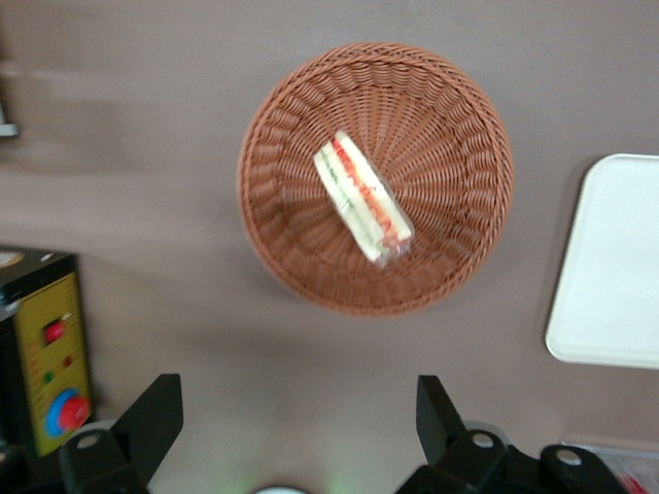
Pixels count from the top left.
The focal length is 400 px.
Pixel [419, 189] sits 47 cm from the camera.
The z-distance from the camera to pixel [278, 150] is 46 cm.
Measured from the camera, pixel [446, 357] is 55 cm away.
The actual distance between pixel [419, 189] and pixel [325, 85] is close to 16 cm.
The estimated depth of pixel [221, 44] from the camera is 45 cm.
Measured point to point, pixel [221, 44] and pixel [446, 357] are 48 cm apart.
